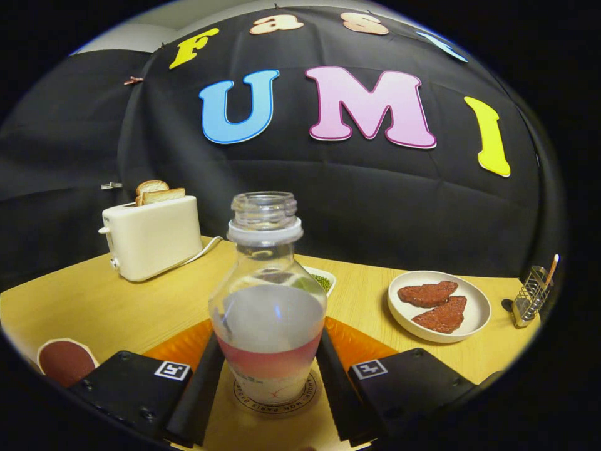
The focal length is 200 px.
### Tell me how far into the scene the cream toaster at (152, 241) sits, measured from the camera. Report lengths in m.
about 0.316 m

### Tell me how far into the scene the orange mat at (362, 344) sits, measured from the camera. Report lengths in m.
about 0.092 m

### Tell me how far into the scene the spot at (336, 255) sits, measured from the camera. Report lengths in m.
about 0.549 m

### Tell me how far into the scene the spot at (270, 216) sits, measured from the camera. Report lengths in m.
about 0.080 m

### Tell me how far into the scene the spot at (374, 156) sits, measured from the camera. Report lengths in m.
about 0.462 m

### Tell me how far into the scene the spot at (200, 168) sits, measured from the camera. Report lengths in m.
about 0.605 m

